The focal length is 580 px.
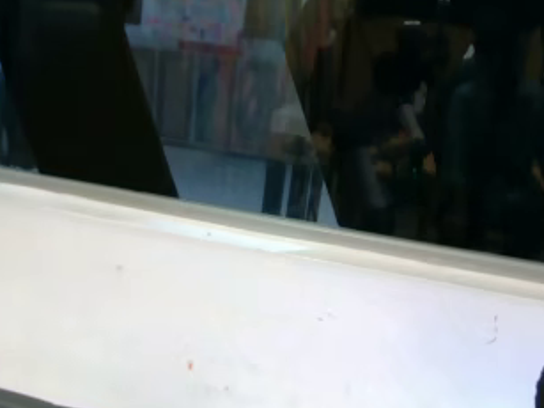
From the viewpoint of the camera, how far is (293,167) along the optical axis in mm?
703

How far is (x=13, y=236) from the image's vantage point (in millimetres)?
780

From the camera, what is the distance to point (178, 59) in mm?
696

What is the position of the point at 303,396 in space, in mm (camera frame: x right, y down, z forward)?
(40, 243, 745)

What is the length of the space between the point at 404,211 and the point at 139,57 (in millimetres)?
376

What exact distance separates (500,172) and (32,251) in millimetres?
605

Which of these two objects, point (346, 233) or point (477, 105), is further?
point (346, 233)

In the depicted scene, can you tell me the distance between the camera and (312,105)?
2.218 ft

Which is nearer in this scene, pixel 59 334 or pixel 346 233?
pixel 346 233

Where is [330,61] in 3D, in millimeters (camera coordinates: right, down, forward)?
(67, -165, 657)

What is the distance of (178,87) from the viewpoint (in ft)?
2.317

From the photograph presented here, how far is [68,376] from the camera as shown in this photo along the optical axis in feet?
2.715

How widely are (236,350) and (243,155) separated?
25.1cm

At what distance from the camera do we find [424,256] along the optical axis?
68.0 centimetres

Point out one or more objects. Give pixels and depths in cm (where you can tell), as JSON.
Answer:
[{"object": "white wall", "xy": [364, 350], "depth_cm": 70.7}, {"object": "dark window", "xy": [541, 84]}]

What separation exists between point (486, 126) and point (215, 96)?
0.317 metres

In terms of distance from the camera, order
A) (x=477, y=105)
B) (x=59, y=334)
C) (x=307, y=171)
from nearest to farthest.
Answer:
(x=477, y=105) < (x=307, y=171) < (x=59, y=334)

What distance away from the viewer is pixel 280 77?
0.675m
